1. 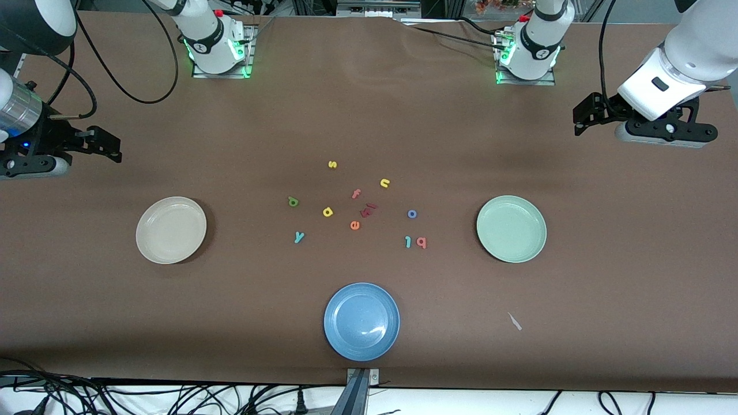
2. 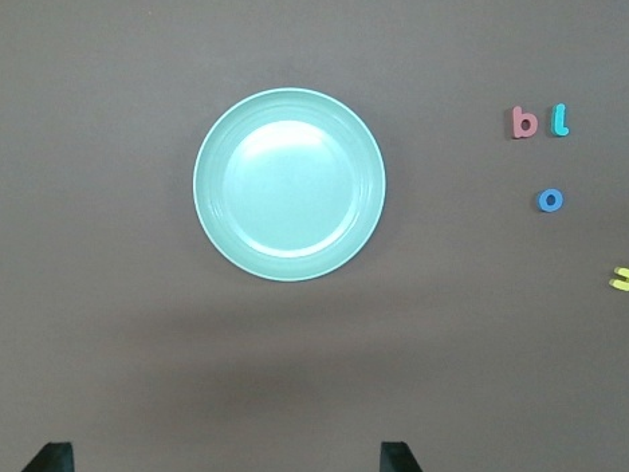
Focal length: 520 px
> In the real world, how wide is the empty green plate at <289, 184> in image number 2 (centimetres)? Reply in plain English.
Approximately 19.9 cm.
